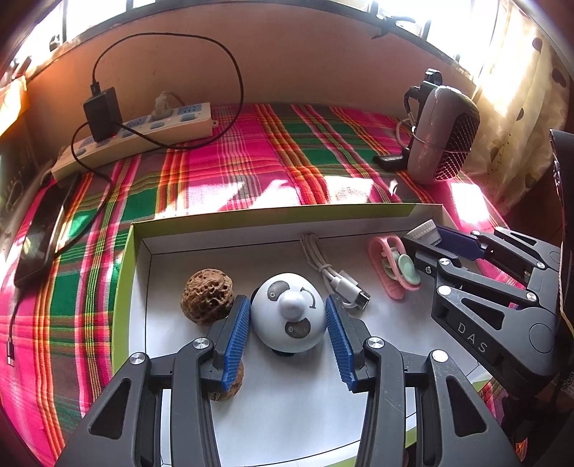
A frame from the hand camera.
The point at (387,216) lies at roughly sixteen centimetres from the camera.
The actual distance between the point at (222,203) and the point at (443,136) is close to twenty-four centimetres.
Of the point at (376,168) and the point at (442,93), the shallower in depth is the point at (442,93).
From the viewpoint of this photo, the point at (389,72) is thirty-one centimetres away.
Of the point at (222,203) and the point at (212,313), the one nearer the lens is the point at (212,313).
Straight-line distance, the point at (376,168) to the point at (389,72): twenty-eight centimetres.
